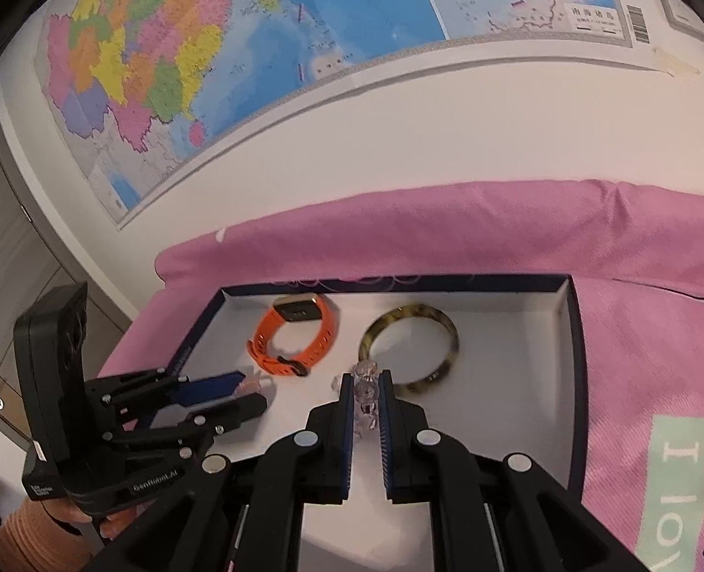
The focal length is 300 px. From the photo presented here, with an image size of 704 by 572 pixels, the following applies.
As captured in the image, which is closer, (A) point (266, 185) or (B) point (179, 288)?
(A) point (266, 185)

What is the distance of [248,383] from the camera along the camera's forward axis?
203 millimetres

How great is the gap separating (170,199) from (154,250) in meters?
0.235

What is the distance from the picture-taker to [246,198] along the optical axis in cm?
33.1

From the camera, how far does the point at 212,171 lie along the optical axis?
318mm

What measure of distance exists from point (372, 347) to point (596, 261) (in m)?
0.188

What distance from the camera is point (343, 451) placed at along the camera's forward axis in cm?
7.5

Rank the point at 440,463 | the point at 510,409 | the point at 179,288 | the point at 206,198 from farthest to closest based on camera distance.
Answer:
the point at 179,288 > the point at 206,198 > the point at 510,409 > the point at 440,463

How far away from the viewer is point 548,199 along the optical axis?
17.5 cm

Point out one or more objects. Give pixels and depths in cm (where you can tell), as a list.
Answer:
- map (266, 62)
- door (5, 246)
- clear crystal bead bracelet (364, 390)
- tortoiseshell bangle (409, 346)
- orange watch (295, 338): 22.4 cm

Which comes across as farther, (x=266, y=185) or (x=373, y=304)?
(x=266, y=185)

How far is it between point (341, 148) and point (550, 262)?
0.199 meters

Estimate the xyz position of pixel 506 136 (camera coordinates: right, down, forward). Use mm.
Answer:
(110, -112, 174)

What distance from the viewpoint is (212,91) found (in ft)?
0.753

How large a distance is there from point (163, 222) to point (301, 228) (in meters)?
0.338

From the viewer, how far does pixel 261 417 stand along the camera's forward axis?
0.600 feet

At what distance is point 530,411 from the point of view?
0.118 meters

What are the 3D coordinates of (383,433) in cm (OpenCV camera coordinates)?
(1.0, 4.5, 8.2)
